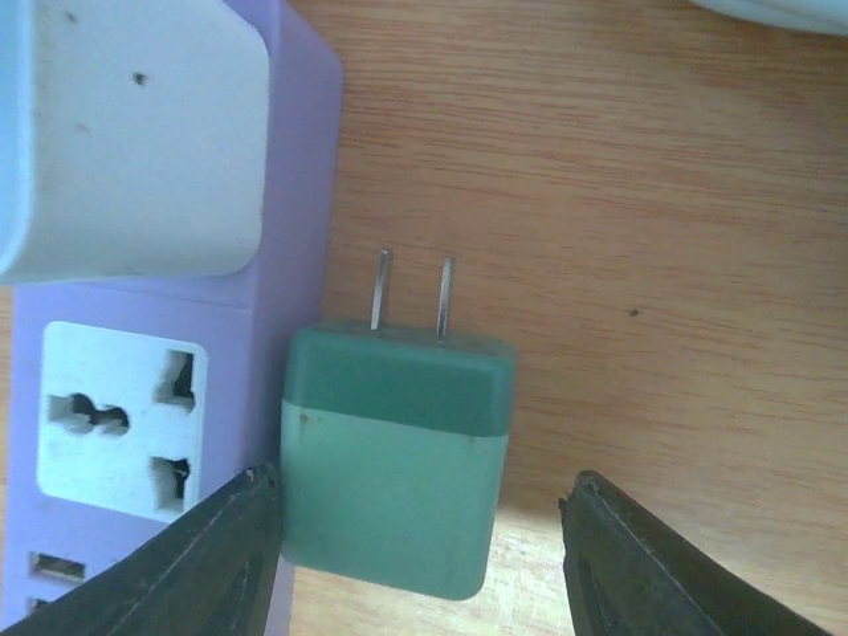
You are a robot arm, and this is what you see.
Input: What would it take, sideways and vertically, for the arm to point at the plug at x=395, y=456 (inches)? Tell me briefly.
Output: 0.2 inches left and 0.5 inches up, roughly.
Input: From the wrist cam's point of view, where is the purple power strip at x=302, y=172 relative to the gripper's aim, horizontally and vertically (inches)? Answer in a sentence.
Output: Shift 0.9 inches left and 2.1 inches up.
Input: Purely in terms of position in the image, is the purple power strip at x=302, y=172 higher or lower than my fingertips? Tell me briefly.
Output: The purple power strip at x=302, y=172 is higher in the image.
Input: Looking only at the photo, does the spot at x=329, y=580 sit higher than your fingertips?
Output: No.
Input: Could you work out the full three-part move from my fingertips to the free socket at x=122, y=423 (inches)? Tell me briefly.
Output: 2.2 inches left, 0.5 inches up and 0.2 inches forward.
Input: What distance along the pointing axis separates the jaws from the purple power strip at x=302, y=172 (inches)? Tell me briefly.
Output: About 1.2 inches.
